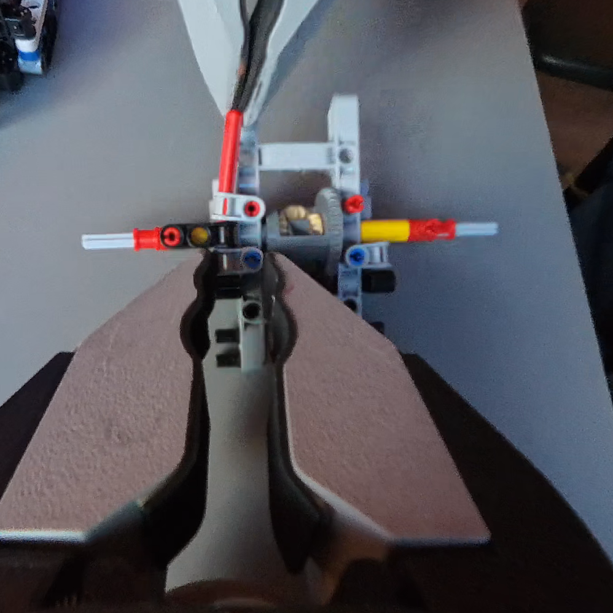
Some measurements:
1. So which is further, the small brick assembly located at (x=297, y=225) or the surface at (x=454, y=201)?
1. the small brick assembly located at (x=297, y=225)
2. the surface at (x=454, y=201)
2.
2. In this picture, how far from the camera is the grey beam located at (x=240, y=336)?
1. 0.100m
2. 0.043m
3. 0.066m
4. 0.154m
4.
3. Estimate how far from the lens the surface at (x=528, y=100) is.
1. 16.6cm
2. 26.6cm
2.
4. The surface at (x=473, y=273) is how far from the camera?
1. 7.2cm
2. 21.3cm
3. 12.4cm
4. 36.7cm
2.
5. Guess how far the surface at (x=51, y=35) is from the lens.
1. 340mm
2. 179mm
2.
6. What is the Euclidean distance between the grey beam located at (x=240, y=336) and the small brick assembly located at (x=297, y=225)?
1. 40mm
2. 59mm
1.
